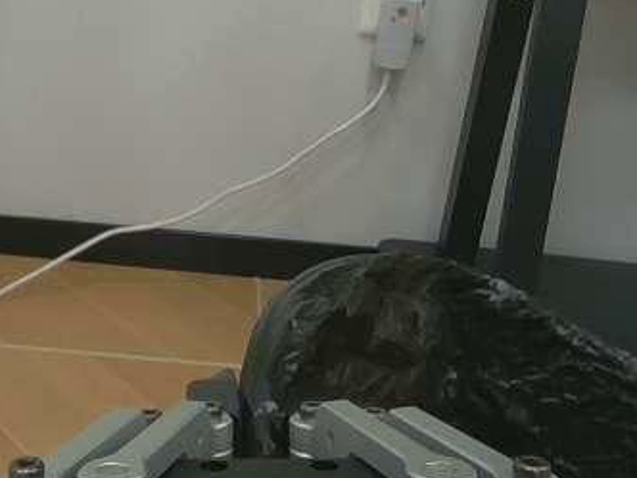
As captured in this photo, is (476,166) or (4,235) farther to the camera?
(4,235)

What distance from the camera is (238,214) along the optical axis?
103.8cm

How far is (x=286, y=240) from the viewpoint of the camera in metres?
1.055

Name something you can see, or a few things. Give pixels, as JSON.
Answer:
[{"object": "black bag", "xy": [517, 382]}]

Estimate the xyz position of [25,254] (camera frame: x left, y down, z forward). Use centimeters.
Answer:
(41.1, 2.3, 102.1)

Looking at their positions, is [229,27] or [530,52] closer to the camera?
[530,52]

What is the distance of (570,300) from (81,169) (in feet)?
2.093

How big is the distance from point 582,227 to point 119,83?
654 mm

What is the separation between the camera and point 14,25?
2.976 feet

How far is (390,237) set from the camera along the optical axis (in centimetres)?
106.8

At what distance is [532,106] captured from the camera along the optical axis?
0.725 metres

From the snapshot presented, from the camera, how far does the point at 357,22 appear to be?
0.950m

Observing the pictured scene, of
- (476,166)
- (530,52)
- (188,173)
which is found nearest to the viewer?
(530,52)

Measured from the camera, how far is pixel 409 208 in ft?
3.467

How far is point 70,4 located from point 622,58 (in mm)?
697

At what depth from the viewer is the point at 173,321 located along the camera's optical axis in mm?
928

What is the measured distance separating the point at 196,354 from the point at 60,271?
261 mm

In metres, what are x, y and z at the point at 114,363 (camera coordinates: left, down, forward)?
(0.228, 0.140, 0.826)
